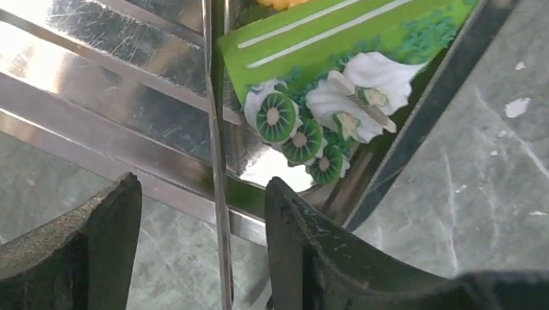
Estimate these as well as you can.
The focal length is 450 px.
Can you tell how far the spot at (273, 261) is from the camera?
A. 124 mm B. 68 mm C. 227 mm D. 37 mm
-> A
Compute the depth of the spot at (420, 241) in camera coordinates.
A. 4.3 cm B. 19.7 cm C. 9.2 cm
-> B
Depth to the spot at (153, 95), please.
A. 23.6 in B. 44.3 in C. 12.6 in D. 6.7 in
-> D
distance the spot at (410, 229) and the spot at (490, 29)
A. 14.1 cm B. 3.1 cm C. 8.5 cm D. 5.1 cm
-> C
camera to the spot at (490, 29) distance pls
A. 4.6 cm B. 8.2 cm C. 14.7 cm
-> C
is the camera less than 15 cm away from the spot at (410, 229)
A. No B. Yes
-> A
